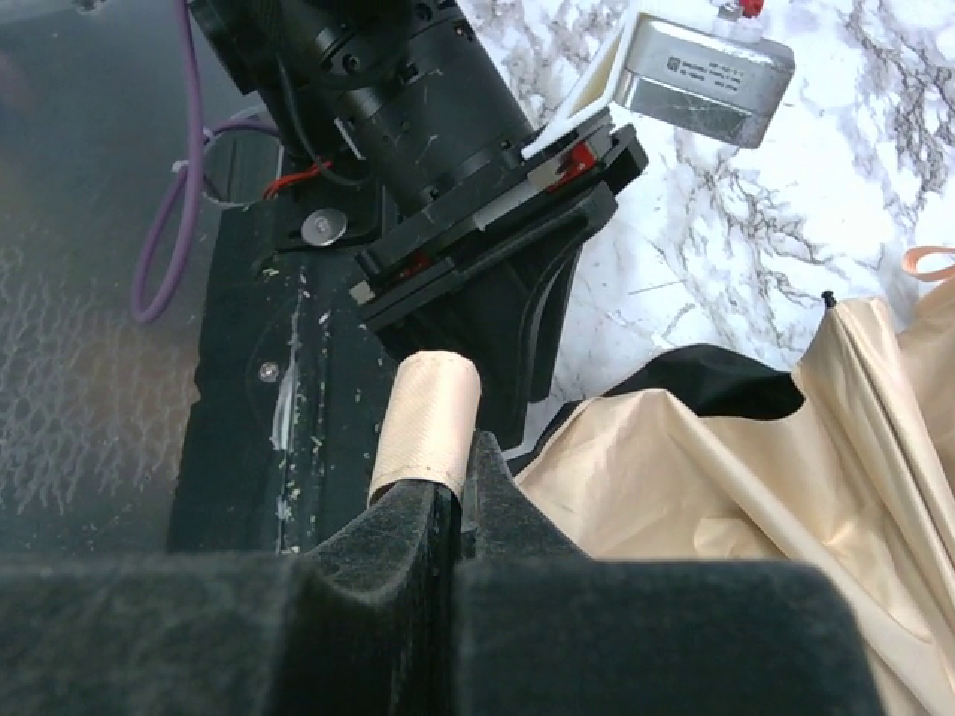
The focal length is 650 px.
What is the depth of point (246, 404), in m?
0.360
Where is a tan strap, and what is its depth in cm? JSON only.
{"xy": [426, 425], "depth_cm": 11.6}
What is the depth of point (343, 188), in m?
0.421
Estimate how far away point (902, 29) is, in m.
0.410
